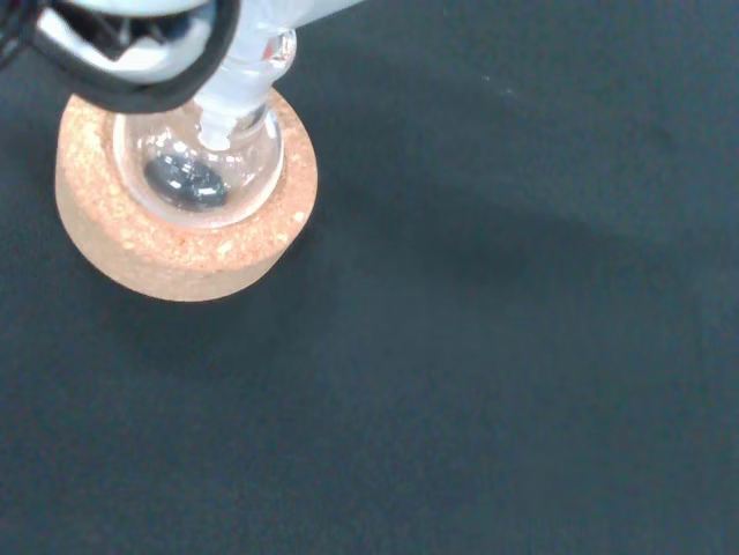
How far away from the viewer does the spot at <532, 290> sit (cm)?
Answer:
29.5 centimeters.
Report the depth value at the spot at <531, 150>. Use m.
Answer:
0.325 meters.
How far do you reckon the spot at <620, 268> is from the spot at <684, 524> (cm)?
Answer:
11.0 centimeters.
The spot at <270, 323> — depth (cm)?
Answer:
24.1 centimeters.
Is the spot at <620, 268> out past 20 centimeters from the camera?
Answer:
Yes.
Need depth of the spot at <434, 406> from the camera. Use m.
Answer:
0.256 meters.
